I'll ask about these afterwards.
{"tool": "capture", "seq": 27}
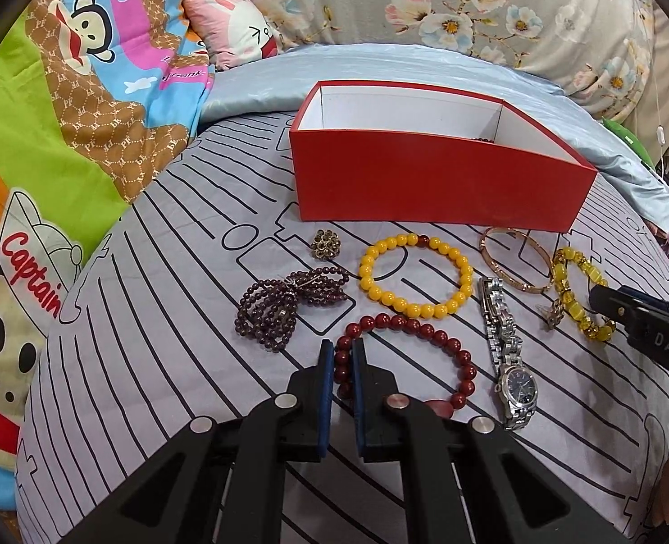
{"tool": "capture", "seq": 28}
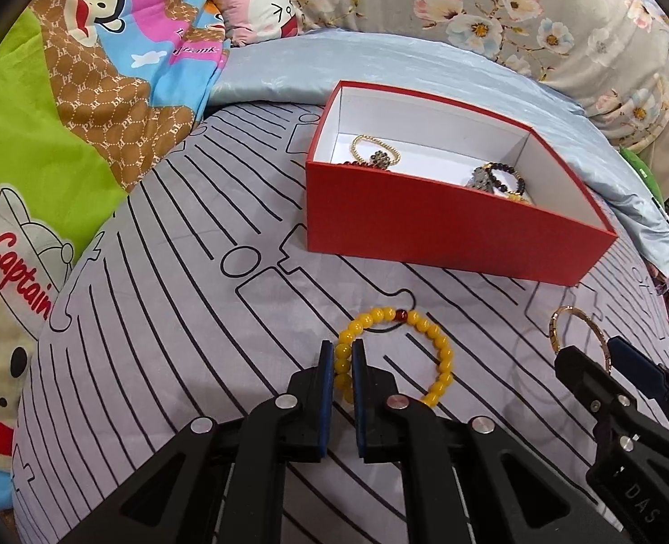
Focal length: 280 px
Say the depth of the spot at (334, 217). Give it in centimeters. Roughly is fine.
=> 15 centimetres
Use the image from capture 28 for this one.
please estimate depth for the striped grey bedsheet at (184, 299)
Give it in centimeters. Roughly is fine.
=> 15 centimetres
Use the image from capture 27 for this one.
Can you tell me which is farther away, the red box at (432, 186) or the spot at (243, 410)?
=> the red box at (432, 186)
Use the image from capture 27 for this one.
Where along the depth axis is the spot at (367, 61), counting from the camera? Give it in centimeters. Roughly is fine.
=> 56 centimetres
